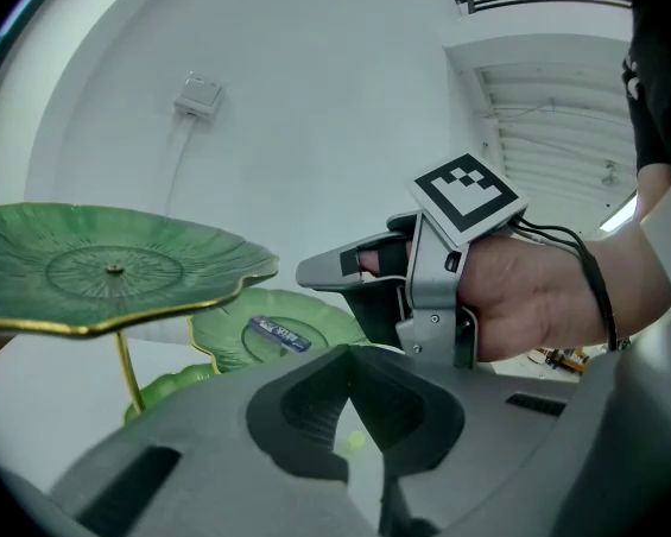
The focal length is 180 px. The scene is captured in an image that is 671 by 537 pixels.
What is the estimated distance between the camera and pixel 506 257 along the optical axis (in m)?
0.077

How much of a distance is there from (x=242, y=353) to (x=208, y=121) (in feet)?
1.462

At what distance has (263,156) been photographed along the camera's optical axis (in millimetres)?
363

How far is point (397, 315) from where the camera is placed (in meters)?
0.137

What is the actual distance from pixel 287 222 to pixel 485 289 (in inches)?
17.72

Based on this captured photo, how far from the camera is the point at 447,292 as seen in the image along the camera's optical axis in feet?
0.289

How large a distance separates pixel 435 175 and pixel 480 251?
0.060 meters

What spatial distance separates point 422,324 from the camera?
0.098 meters

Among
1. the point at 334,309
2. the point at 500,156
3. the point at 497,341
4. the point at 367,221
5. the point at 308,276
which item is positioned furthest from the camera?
the point at 500,156

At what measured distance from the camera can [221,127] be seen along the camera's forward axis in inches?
11.33

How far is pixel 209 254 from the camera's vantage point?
10.7cm

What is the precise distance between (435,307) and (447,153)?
3.840ft

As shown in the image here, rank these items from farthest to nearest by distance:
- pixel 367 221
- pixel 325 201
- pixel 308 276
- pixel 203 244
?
pixel 367 221 > pixel 325 201 > pixel 308 276 > pixel 203 244

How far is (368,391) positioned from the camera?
0.271ft

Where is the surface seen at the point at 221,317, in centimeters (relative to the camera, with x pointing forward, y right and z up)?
(18.3, -12.8, -5.7)

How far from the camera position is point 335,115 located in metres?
0.416

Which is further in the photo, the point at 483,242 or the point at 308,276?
the point at 308,276

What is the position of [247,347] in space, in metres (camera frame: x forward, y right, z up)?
(0.167, -0.090, -0.081)

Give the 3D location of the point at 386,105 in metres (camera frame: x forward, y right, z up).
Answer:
(0.492, 0.180, 0.597)

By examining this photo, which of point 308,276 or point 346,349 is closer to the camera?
point 346,349

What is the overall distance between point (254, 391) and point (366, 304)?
10.8 cm

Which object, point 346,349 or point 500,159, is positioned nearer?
point 346,349

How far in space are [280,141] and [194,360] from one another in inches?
20.09
